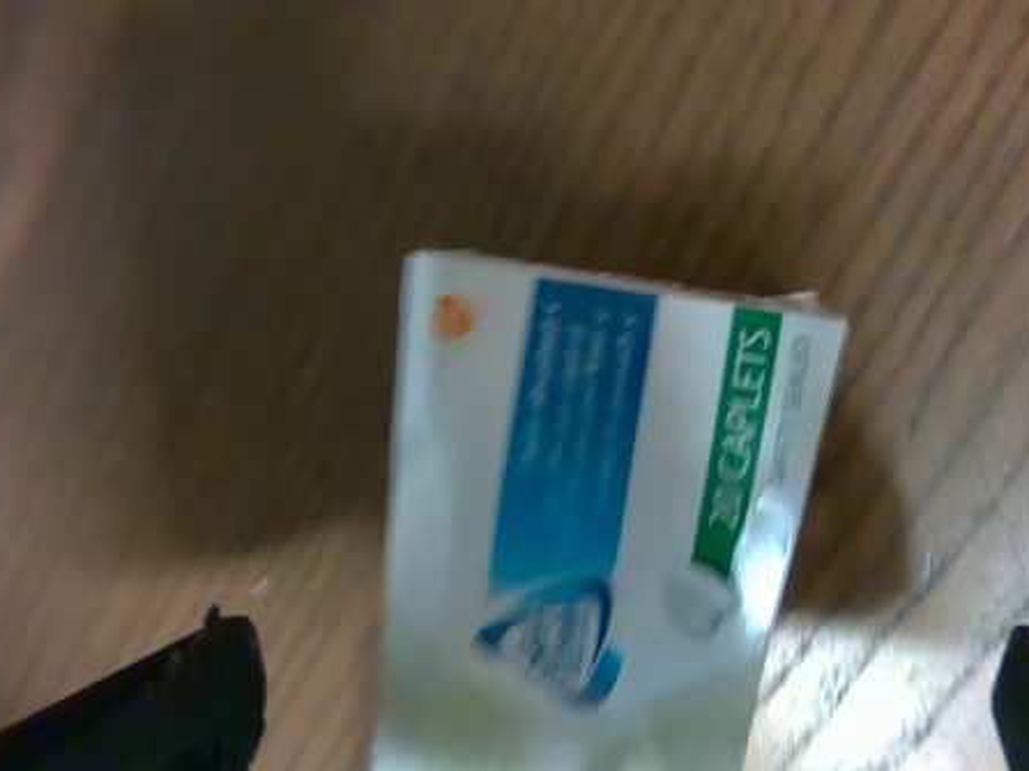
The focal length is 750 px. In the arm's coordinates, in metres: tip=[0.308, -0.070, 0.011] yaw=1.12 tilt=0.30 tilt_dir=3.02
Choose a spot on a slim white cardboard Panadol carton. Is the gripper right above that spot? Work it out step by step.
Slim white cardboard Panadol carton: pixel (613, 401)
Where the gripper would land: (626, 685)
Error right in the picture ~ -0.001 m
Error up in the picture ~ 0.037 m
Picture right, in the arm's axes = (cos(yaw), sin(yaw)) = (cos(1.12), sin(1.12)) = (0.436, 0.900)
Picture up, in the arm's axes = (-sin(yaw), cos(yaw)) = (-0.900, 0.436)
Move = error right * picture right + error up * picture up = -0.001 * (0.436, 0.900) + 0.037 * (-0.900, 0.436) = (-0.034, 0.015) m
Goal = tip + move = (0.308, -0.070) + (-0.034, 0.015) = (0.274, -0.055) m
Distance to move = sqrt((-0.034)**2 + 0.015**2) = 0.037 m
Lined up (within 0.02 m)? 0.037 >= 0.02, so no
